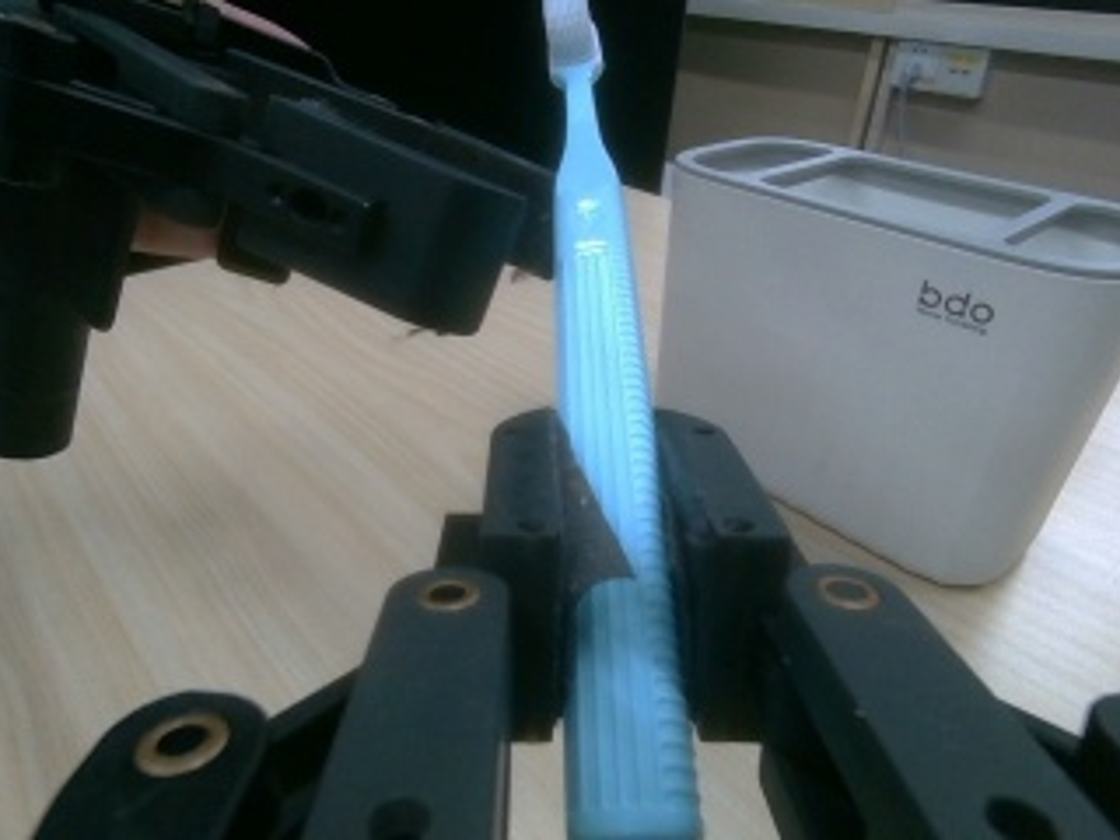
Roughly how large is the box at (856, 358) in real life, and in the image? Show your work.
Physical size ~ 14.1 cm
Endpoints: (662, 319), (1101, 407)
Apparent size = sqrt((1101 - 662)**2 + (407 - 319)**2) = 448 px
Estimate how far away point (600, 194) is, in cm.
13.8
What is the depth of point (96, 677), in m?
0.213
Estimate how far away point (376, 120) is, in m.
0.174
